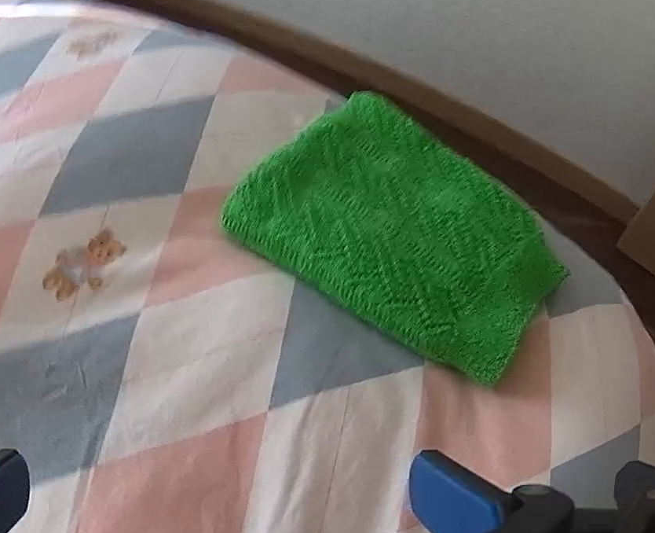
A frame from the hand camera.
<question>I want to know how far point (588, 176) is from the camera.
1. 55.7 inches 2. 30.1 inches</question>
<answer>1. 55.7 inches</answer>
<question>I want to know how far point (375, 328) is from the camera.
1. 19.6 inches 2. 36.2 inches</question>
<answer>1. 19.6 inches</answer>
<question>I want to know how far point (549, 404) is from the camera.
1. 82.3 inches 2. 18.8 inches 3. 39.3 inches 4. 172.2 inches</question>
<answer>2. 18.8 inches</answer>
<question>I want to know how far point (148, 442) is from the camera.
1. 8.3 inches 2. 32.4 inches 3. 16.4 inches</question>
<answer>3. 16.4 inches</answer>
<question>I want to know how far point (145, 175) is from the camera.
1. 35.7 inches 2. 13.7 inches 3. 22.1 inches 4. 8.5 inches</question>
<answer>3. 22.1 inches</answer>
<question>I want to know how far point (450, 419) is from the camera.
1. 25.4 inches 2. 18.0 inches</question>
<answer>2. 18.0 inches</answer>
